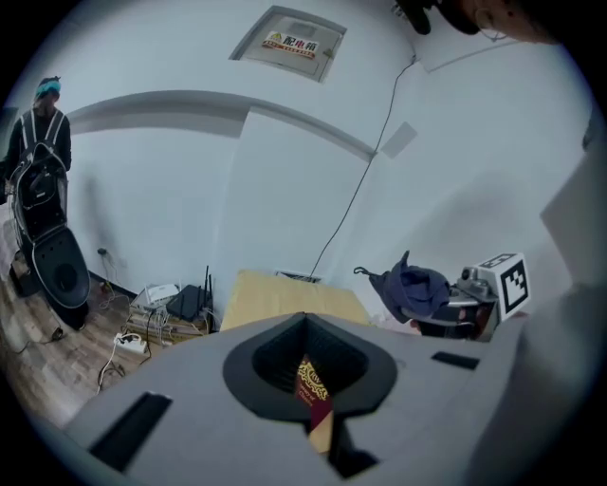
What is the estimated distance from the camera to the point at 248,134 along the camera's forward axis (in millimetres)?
529

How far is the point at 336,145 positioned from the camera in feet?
2.044

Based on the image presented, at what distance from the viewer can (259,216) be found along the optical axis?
2.223 feet

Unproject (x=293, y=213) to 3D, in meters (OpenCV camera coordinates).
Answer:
(-0.049, -0.150, 0.707)

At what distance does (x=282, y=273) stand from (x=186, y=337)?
2.383 feet

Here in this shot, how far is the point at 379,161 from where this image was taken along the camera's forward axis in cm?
65.3

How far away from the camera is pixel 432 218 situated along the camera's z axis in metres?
0.425

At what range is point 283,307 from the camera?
0.483m

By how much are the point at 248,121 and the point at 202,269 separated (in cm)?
84.3

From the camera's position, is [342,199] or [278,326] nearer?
[278,326]

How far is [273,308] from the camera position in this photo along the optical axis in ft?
1.523

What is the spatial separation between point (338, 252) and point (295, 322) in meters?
0.762

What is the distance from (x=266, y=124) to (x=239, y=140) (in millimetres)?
144

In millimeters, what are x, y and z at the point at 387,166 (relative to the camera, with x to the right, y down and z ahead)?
(455, -414, 656)

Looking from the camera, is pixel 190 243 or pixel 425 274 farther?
pixel 190 243

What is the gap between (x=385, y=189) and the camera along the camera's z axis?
67.2cm

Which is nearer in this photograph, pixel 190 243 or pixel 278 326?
pixel 278 326
